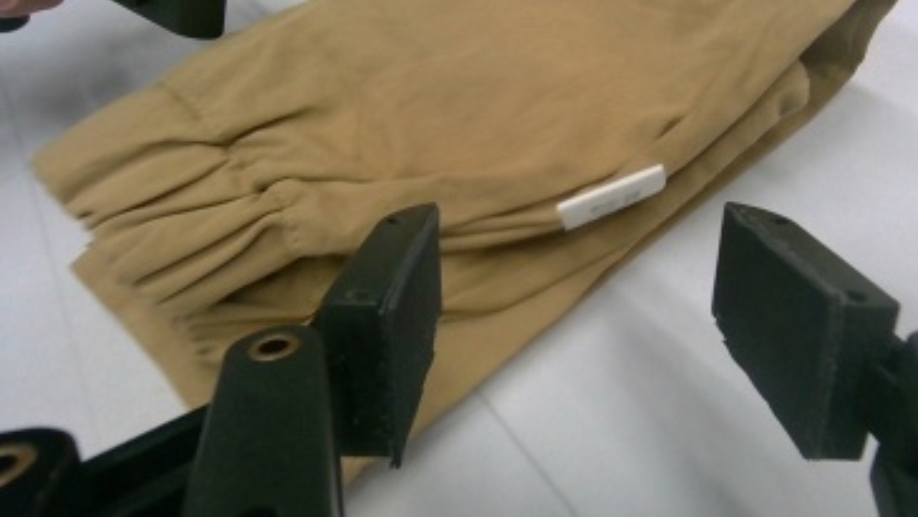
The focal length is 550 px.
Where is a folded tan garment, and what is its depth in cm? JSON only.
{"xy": [475, 102], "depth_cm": 16.4}
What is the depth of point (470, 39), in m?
0.178
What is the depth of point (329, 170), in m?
0.143
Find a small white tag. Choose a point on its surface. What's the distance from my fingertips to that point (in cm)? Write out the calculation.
Where the fingertips would meet: pixel (572, 245), depth ≈ 11.2 cm
Small white tag: pixel (611, 197), depth ≈ 12.5 cm
Forward = object depth - fingertip depth = 12.5 - 11.2 = 1.3 cm
Right of the fingertips ≈ 1.0 cm
Down from the fingertips ≈ -1.0 cm
Straight-line distance = √(forward² + right² + down²) = √(1.3² + 1.0² + (-1.0)²) = 1.9 cm
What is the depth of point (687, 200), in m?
0.155
